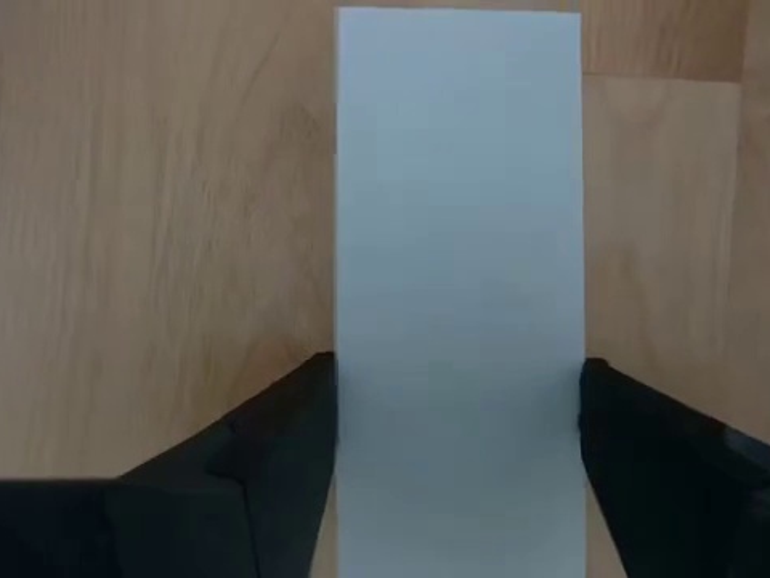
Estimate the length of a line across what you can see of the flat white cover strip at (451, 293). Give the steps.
Real size ≈ 5.1 cm
Opposite edges: (335, 294), (584, 292)
Size in pixels = √((584 - 335)² + (294 - 292)²) = 249 px
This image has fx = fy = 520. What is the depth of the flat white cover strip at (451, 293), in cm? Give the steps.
Depth = focal length × real size / size in pixels = 520 × 5.1 / 249 = 10.7 cm
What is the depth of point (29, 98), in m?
0.12
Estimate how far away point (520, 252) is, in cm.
10.6
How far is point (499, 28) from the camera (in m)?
0.11
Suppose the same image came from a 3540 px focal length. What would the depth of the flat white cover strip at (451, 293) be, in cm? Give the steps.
Depth = focal length × real size / size in pixels = 3540 × 5.1 / 249 = 72.5 cm
